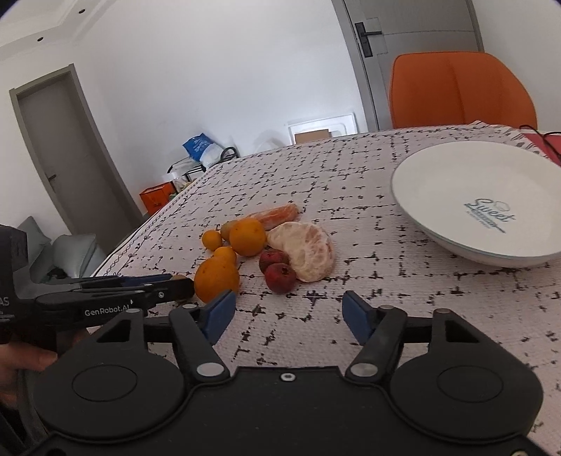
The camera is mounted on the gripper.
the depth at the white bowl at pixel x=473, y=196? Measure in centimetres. 21.6
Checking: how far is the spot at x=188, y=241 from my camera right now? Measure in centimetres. 32.8
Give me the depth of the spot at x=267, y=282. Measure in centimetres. 20.5
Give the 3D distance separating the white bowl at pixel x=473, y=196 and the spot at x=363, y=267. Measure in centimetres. 14.5
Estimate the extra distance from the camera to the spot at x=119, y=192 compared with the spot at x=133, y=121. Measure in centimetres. 32.0
